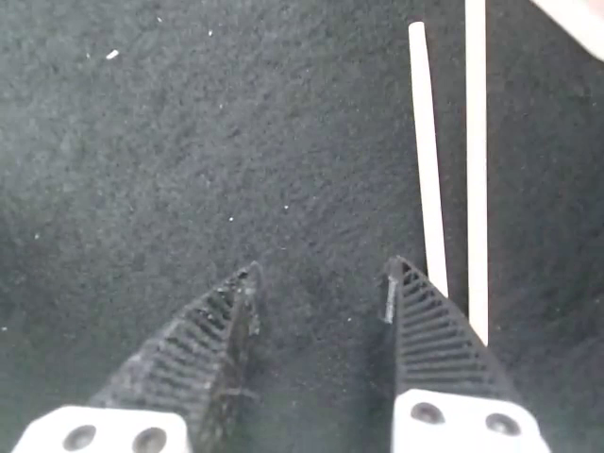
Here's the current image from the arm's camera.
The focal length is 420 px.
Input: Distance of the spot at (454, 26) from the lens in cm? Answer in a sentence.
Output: The spot at (454, 26) is at a depth of 13.7 centimeters.
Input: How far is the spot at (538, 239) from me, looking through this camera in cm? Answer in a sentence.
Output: From where the picture was taken, the spot at (538, 239) is about 14.1 centimeters away.
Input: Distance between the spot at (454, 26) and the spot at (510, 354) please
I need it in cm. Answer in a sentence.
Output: Between the spot at (454, 26) and the spot at (510, 354), the distance is 10.9 centimeters.
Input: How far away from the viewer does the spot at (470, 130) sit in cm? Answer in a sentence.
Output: The spot at (470, 130) sits 13.9 centimeters from the camera.
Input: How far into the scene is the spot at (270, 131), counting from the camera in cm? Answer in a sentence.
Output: The z-distance from the camera to the spot at (270, 131) is 13.7 centimeters.
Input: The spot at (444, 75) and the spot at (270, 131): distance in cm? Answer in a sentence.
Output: The spot at (270, 131) lies at a distance from the spot at (444, 75) of about 5.9 centimeters.
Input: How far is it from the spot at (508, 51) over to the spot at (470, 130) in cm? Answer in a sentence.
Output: The distance separating the spot at (508, 51) and the spot at (470, 130) is roughly 2.8 centimeters.
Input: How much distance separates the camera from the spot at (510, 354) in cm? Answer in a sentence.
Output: The distance between the lens and the spot at (510, 354) is 14.3 centimeters.
